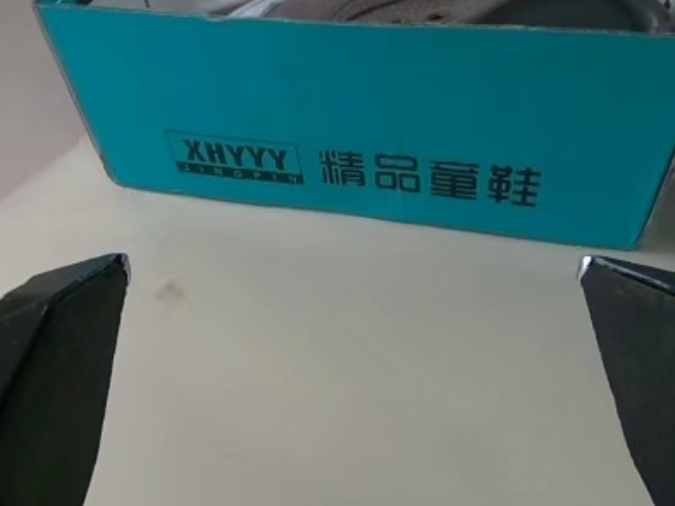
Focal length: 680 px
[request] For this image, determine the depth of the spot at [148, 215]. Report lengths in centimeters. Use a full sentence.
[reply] The spot at [148, 215] has a depth from the camera of 29.2 cm.
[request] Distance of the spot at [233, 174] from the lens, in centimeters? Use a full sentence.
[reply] From the viewpoint of this photo, the spot at [233, 174] is 27.7 cm away.
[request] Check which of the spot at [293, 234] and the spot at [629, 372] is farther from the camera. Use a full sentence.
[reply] Of the spot at [293, 234] and the spot at [629, 372], the more distant from the viewpoint is the spot at [293, 234].
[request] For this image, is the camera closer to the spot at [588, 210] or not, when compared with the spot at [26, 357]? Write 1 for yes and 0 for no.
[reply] 0
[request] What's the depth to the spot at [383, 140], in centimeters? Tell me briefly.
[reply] The camera depth at the spot at [383, 140] is 24.2 cm.
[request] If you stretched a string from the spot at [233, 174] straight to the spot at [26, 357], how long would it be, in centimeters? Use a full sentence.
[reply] The segment joining the spot at [233, 174] and the spot at [26, 357] has a length of 21.5 cm.
